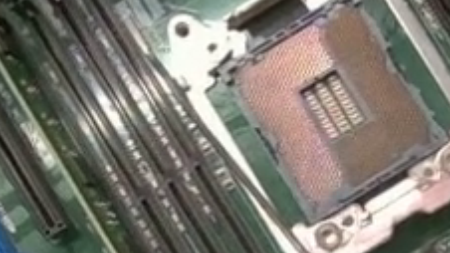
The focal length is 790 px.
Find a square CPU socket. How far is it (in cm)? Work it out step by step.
Location: (339, 116)
Opposite edges: (285, 32), (382, 186)
Span in the image = √((382 − 285)² + (186 − 32)²) = 182 px
True span ≈ 5.9 cm
Distance = focal length × true span / span in the image = 790 × 5.9 / 182 = 25.6 cm
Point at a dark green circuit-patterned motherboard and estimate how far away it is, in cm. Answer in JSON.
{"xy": [277, 166], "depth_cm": 25.3}
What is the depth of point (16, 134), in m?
0.253
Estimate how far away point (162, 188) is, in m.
0.252
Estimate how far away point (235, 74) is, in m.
0.253
